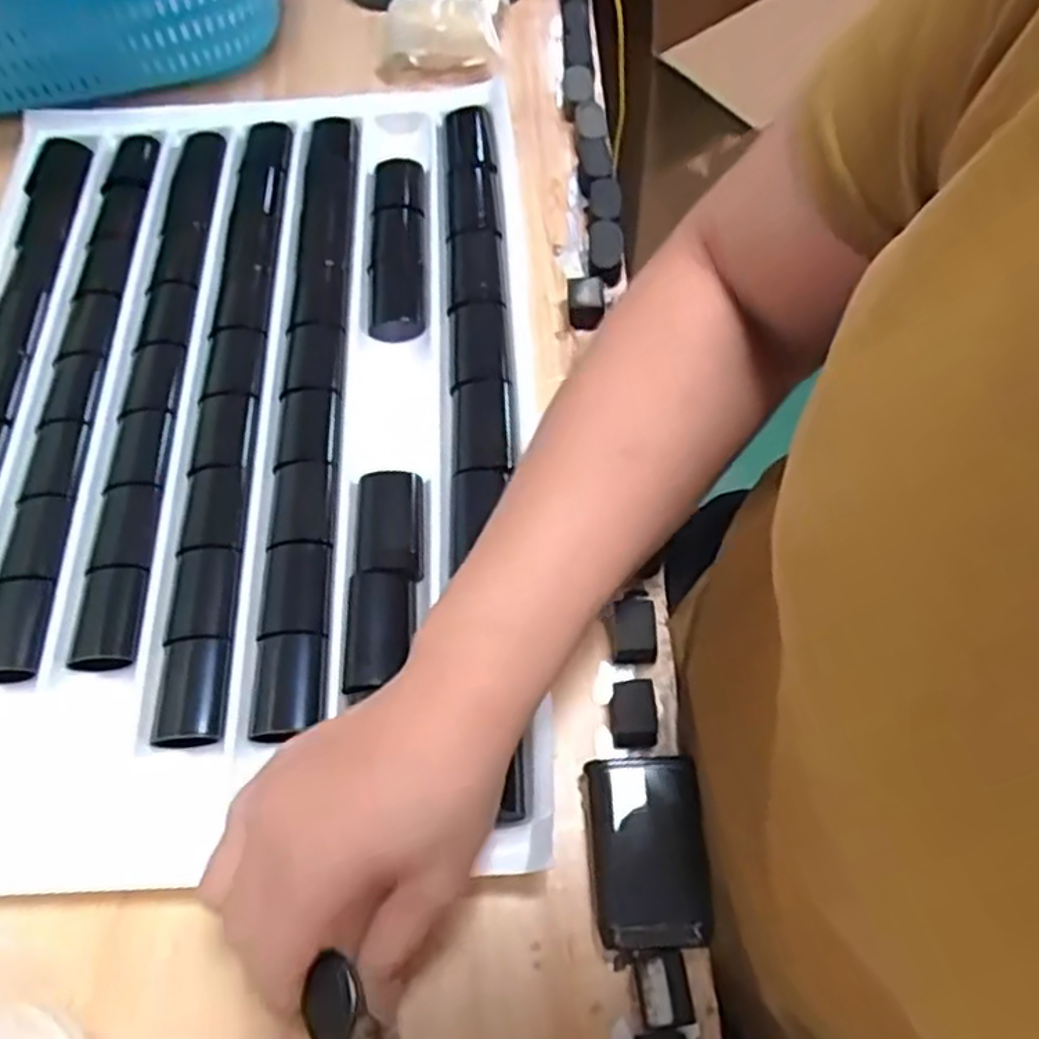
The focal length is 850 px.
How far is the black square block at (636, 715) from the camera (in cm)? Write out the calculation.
Endpoints: (633, 678), (633, 751)
True span ≈ 3.3 cm
Span in pixels = 751 − 678 = 73 px
Depth = focal length × true span ÷ span in pixels = 850 × 3.3 ÷ 73 = 38.4 cm
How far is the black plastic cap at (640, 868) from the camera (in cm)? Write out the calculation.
Endpoints: (637, 758), (655, 952)
True span ≈ 8.1 cm
Span in pixels = √((655 − 637)² + (952 − 758)²) = 195 px
Depth = focal length × true span ÷ span in pixels = 850 × 8.1 ÷ 195 = 35.3 cm
